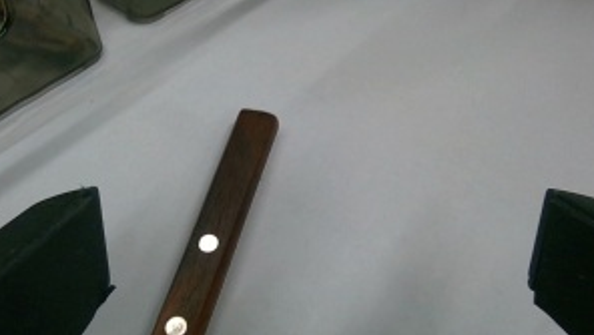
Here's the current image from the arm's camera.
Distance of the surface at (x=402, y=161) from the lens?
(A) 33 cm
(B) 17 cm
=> B
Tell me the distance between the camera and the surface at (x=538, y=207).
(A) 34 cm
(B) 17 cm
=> B
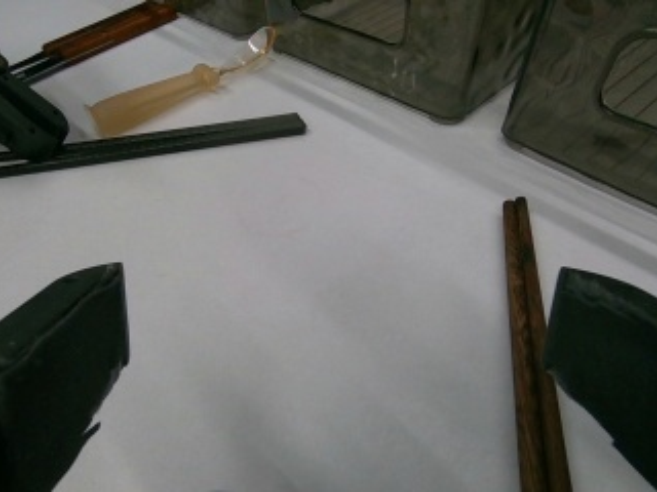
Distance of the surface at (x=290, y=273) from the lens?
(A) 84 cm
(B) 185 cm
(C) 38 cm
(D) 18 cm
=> D
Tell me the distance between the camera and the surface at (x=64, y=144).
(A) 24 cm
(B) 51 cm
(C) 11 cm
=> A
